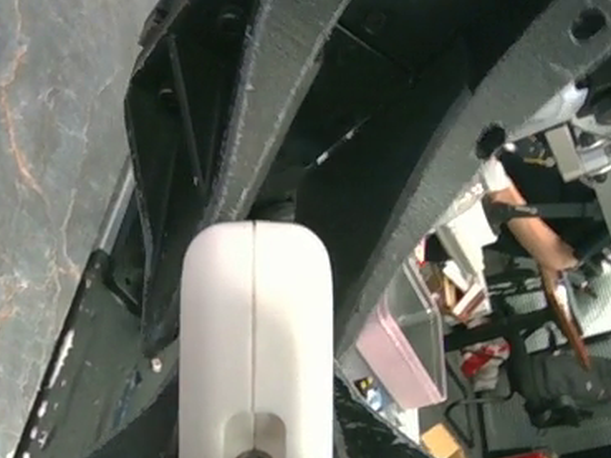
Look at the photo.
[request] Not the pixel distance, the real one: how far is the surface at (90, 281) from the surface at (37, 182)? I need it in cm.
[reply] 7.7 centimetres.
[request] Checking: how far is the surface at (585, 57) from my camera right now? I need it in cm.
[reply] 17.1 centimetres.
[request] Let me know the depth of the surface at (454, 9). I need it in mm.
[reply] 177 millimetres.
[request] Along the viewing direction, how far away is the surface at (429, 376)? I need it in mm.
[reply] 979 millimetres.
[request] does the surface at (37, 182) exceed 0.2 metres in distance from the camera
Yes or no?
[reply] Yes.
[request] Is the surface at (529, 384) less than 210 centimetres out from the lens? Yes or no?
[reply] No.
